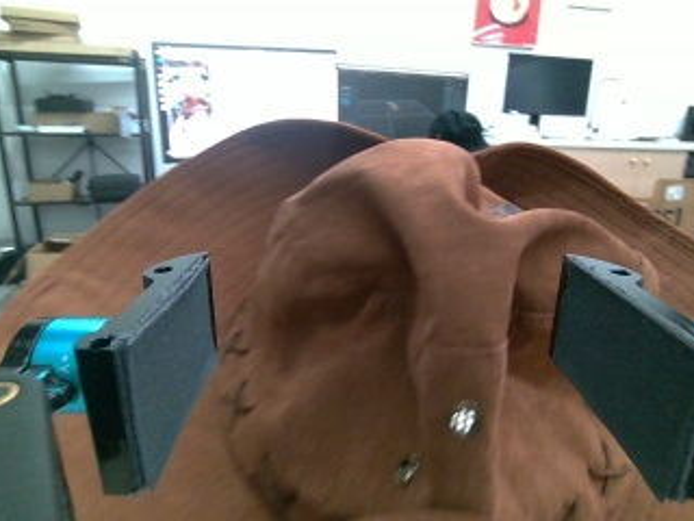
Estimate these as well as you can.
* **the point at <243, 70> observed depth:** 1.546m
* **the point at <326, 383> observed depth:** 0.163m
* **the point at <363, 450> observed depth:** 0.148m
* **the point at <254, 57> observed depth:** 1.551m
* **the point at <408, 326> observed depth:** 0.155m
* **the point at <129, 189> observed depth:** 2.659m
